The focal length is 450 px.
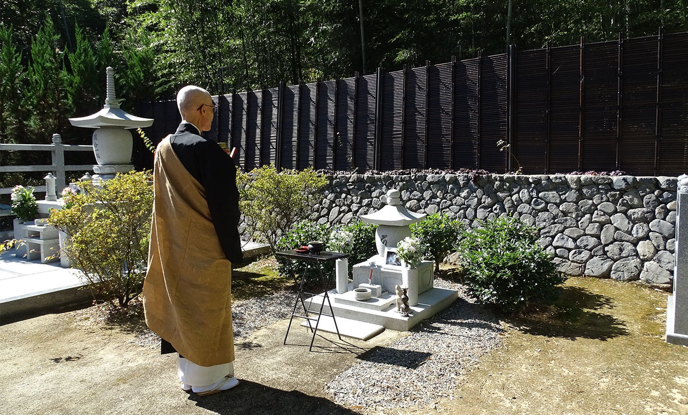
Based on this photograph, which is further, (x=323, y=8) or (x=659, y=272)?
(x=323, y=8)

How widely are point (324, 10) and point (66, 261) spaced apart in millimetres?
9380

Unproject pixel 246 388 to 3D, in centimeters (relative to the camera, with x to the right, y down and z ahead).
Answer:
(-76, 141, 353)

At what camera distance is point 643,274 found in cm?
625

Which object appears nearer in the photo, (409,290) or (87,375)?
(87,375)

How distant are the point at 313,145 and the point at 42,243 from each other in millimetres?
5363

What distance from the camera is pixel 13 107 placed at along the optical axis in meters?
11.7

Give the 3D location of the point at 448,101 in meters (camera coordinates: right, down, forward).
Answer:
(1.86, -1.89, 8.11)

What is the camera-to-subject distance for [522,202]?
23.8 ft

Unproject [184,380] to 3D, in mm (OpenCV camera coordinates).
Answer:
(-1206, 1307, 3426)

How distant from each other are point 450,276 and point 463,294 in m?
0.88

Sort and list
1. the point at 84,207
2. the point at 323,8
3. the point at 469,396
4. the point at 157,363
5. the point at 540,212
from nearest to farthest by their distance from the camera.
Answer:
the point at 469,396 < the point at 157,363 < the point at 84,207 < the point at 540,212 < the point at 323,8

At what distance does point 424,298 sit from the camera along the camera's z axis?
5.59 m

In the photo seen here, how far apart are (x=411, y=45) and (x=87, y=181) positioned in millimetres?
10602

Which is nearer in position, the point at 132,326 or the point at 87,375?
the point at 87,375

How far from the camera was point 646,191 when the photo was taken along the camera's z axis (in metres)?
6.27

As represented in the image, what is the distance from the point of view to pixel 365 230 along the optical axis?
693 cm

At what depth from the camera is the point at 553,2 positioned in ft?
45.8

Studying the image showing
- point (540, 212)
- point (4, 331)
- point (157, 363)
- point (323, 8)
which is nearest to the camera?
point (157, 363)

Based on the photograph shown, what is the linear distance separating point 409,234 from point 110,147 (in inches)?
229

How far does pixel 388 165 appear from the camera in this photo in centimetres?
889

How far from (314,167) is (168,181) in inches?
262

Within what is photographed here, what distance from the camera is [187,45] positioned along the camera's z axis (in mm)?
14305
